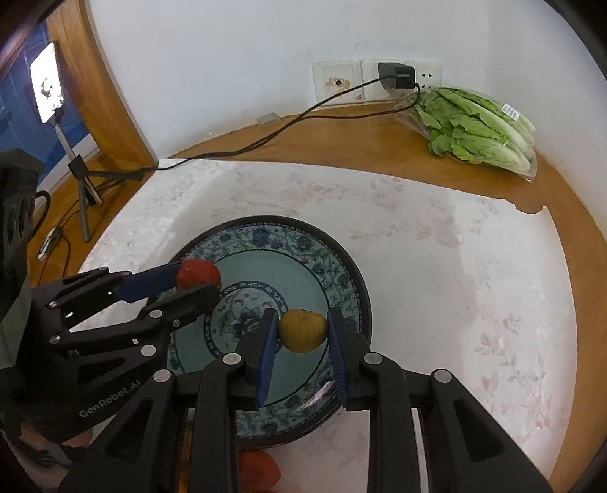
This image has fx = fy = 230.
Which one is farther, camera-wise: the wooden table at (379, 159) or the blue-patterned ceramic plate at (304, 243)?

Farther: the wooden table

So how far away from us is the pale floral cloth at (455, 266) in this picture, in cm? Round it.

It's roughly 16 cm from the lens.

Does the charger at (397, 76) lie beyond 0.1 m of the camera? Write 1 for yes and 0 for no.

1

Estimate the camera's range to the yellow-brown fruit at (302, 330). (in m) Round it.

It's about 0.11 m away.

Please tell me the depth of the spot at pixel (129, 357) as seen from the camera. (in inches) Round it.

Its depth is about 3 in.

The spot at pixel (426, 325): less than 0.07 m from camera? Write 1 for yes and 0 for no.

0

